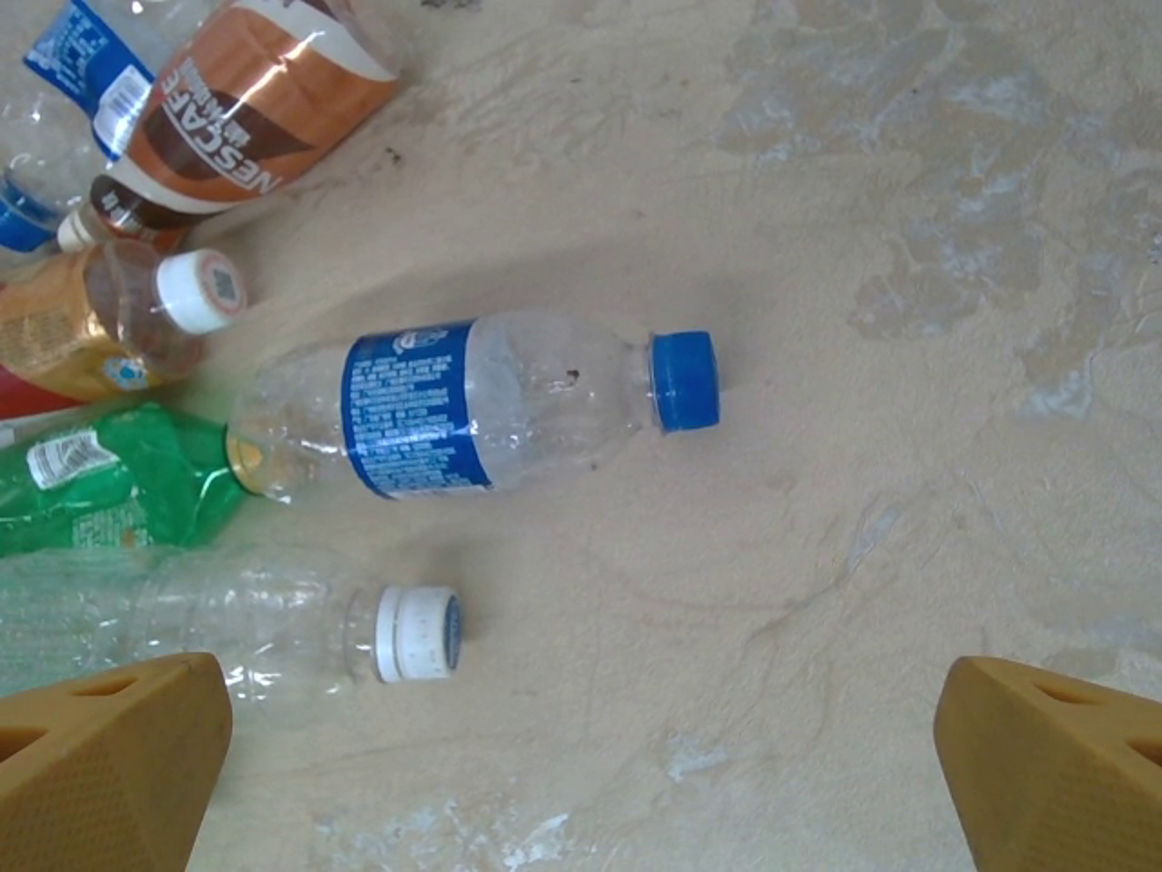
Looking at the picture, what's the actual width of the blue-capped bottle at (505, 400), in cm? About 5.1 cm
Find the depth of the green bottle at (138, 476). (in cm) About 27.1 cm
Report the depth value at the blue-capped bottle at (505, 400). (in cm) About 21.0 cm
